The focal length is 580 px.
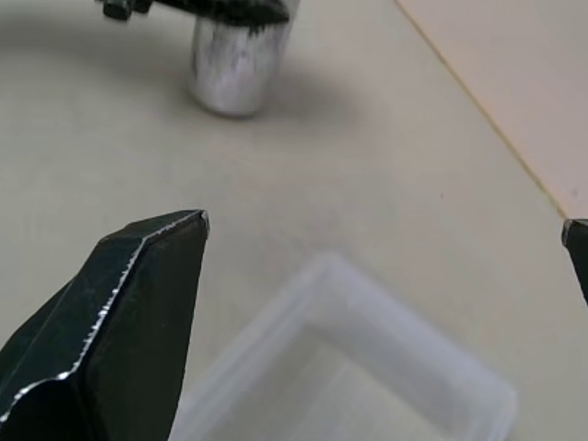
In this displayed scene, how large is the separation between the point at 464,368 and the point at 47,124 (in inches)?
9.43

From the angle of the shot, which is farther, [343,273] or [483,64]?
[483,64]

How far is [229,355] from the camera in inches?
9.91

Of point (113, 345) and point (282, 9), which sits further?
point (282, 9)

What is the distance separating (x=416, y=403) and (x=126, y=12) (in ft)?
0.749

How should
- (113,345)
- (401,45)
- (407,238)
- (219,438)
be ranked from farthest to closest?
(401,45) → (407,238) → (219,438) → (113,345)

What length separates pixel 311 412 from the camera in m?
0.247

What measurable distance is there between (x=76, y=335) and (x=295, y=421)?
0.193m

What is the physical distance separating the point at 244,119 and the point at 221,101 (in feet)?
0.063

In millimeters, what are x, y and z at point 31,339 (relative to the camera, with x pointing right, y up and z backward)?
(-28, -13, -65)

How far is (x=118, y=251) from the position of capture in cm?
7.7

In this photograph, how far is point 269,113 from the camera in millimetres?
345

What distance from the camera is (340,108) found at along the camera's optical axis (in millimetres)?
361

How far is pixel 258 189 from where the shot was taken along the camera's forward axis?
1.011 ft

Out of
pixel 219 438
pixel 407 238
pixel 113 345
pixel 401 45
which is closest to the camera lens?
pixel 113 345

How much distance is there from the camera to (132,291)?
0.235 feet

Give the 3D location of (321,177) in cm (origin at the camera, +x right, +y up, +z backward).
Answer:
(1.6, 2.4, -32.3)

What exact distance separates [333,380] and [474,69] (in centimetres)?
27.8

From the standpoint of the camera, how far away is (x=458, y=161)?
1.176 ft

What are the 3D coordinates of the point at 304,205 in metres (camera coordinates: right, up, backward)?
(0.006, 0.008, -0.308)

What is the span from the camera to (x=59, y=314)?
0.068 metres

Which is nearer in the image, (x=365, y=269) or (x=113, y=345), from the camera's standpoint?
(x=113, y=345)

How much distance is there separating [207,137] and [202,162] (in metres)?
0.019
